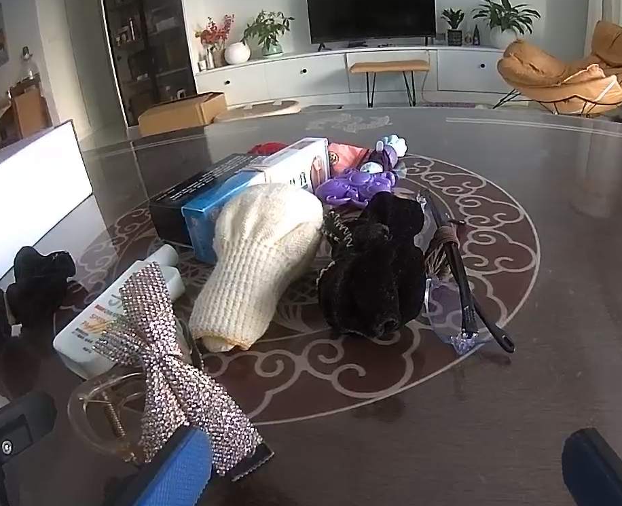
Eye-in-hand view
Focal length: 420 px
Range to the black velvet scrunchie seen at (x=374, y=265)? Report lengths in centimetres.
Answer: 19 centimetres
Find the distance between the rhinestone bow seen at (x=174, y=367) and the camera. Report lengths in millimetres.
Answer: 143 millimetres
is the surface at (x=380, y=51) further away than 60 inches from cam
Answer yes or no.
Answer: yes
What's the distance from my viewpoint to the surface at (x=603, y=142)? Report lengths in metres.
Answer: 0.43 metres
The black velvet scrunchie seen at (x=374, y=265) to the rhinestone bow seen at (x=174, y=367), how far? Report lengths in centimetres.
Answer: 10 centimetres
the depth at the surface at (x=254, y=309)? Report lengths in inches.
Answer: 9 inches
